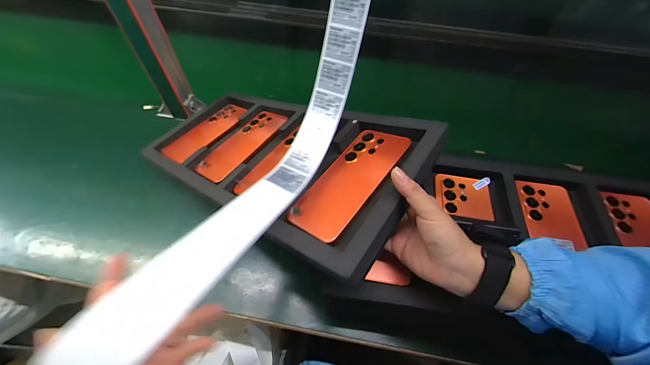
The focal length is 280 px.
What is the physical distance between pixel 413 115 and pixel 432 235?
3.809 ft

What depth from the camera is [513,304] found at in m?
0.251

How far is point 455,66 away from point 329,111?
0.915 metres

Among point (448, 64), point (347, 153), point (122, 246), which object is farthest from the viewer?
point (448, 64)

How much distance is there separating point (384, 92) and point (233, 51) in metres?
0.816

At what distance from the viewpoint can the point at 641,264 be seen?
0.244 metres

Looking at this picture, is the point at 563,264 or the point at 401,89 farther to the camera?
the point at 401,89

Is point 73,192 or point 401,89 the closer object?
point 73,192

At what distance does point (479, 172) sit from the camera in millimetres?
422

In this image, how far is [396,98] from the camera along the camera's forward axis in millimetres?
1391

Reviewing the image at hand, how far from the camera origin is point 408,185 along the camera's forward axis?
0.263 metres

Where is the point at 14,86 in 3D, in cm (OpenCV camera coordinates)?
(-74.4, -23.1, 66.5)

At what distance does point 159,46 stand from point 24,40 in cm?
171.4

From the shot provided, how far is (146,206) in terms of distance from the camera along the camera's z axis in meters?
0.496

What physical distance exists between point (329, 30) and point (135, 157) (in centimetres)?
46.4

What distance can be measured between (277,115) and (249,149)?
86 millimetres

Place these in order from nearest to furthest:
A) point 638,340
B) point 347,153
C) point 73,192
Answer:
point 638,340, point 347,153, point 73,192

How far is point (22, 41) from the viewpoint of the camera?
143.8 centimetres

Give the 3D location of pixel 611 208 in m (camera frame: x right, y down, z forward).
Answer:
(0.423, 0.038, 0.408)

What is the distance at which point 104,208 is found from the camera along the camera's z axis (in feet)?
1.631

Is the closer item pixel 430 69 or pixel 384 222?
pixel 384 222

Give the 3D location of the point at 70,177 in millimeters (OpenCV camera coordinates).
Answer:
(-486, -10, 528)

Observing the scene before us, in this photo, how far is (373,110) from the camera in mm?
1505
